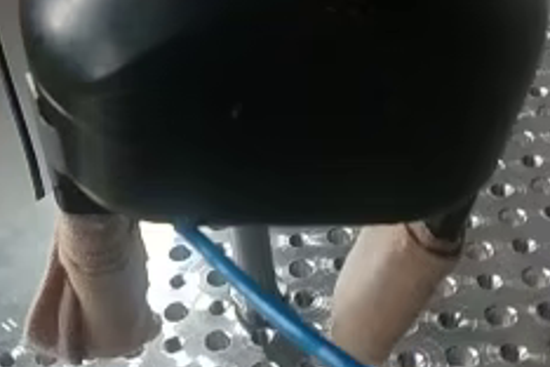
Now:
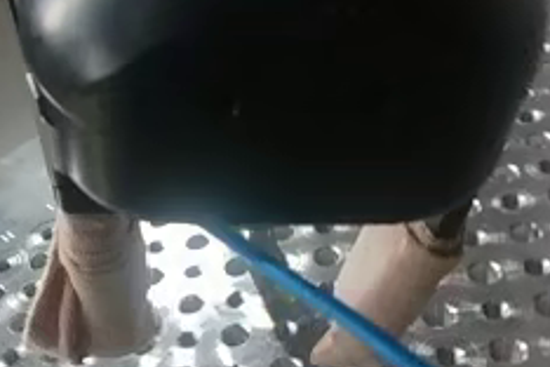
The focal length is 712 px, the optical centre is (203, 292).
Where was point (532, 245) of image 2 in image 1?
out of view
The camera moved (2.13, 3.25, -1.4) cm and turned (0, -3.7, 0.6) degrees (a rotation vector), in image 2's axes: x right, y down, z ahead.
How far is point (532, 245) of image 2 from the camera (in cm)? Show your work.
Same point in image 1: out of view, so can't triangulate
Estimated depth ≈ 20.4 cm
